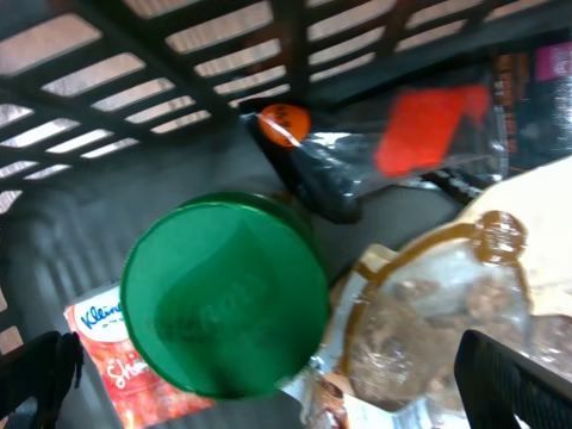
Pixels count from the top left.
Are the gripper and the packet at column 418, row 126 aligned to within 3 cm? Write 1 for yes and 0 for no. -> 0
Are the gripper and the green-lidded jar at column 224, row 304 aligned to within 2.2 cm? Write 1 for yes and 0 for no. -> 1
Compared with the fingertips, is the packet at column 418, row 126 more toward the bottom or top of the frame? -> top
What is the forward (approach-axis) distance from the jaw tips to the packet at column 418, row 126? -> 8.8 cm
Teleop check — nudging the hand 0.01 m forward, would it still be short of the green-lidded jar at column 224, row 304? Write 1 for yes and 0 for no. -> 1
